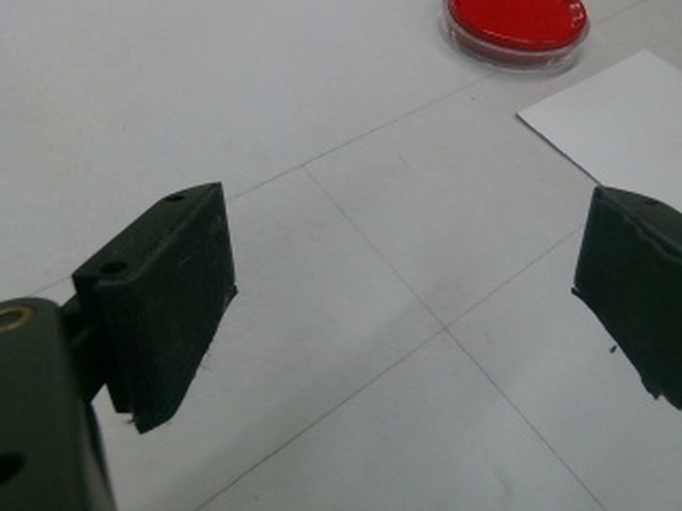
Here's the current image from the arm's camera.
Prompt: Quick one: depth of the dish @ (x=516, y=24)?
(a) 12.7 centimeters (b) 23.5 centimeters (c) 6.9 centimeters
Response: b

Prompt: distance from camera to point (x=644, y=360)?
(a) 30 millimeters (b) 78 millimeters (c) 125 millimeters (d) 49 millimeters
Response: b

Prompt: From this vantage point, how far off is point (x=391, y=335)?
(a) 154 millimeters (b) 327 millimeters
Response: a

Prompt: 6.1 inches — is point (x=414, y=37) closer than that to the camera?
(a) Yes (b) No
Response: b

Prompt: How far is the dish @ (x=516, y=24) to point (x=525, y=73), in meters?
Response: 0.027 meters.

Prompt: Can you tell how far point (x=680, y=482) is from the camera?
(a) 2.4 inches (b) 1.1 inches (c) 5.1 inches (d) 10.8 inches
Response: c

